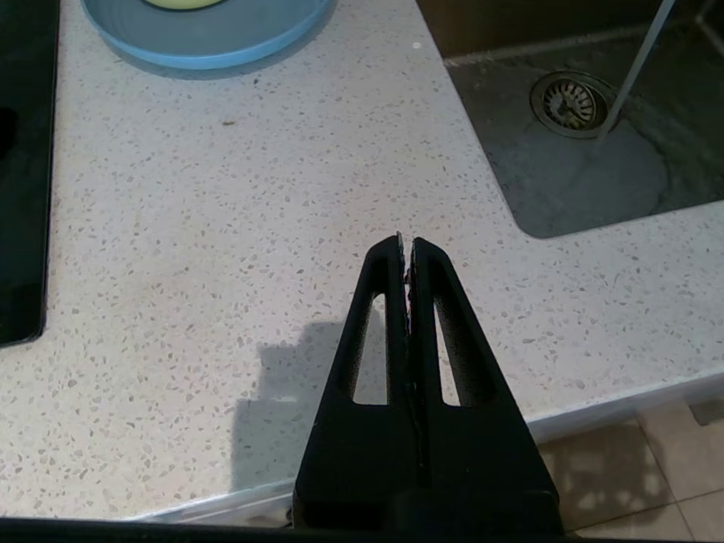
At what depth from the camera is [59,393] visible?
0.264 m

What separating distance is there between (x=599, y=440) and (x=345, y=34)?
108.8 centimetres

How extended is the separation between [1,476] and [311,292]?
18.3 cm

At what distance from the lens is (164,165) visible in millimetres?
330

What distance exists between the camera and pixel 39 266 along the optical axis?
11.57 inches

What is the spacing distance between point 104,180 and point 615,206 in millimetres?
556

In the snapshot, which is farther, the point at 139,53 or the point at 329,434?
the point at 139,53

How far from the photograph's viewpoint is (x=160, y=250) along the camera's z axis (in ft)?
0.991

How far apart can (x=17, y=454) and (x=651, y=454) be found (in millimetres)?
1252

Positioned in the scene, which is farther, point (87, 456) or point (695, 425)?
point (695, 425)

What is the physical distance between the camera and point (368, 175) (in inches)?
13.02

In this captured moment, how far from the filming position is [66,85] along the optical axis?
359 mm

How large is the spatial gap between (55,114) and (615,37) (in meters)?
0.716

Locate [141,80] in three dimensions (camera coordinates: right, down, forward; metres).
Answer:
(-0.161, -0.140, 0.363)

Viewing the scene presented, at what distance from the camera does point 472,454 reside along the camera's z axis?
8.0cm

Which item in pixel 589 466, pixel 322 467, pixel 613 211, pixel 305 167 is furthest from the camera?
pixel 589 466

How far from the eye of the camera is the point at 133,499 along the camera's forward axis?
0.242m

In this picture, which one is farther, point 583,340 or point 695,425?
point 695,425

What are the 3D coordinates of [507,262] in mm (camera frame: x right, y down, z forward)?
(88, -6, 304)

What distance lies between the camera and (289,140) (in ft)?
1.124

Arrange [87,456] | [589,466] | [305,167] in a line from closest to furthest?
[87,456] < [305,167] < [589,466]

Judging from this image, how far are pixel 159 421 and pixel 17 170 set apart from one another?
0.200m

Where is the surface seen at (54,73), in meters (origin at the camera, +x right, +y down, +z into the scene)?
(-0.225, -0.145, 0.362)
